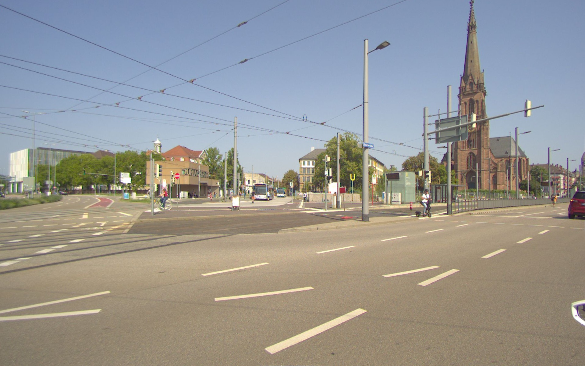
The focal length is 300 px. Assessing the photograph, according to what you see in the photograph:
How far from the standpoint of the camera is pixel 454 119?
1896 centimetres

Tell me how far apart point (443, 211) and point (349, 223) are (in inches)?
491

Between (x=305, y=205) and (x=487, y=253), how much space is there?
22.4 m

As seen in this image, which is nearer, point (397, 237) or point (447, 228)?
point (397, 237)

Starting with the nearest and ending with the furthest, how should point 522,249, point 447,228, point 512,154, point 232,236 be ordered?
point 522,249, point 232,236, point 447,228, point 512,154

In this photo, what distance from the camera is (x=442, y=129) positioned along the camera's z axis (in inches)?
768

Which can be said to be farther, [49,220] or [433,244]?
[49,220]

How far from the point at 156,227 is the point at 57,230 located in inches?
135

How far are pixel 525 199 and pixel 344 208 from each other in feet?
89.4

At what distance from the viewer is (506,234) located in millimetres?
10052

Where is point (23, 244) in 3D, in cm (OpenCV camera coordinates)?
(-768, 161, 851)

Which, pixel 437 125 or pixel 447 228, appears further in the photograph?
pixel 437 125

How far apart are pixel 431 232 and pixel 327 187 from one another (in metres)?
57.6

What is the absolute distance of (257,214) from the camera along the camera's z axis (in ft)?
65.7

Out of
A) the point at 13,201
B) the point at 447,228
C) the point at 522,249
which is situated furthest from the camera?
the point at 13,201

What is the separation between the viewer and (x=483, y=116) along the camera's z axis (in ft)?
57.3

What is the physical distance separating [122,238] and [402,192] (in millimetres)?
35523

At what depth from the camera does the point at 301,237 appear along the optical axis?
976 centimetres

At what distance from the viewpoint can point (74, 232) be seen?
10851mm

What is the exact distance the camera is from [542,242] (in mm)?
8421

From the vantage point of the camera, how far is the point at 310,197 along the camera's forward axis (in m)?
49.6

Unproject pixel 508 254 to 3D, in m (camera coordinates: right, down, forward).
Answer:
(4.89, 1.52, 6.86)

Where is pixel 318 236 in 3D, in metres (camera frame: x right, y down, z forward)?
(0.80, 1.63, 10.00)
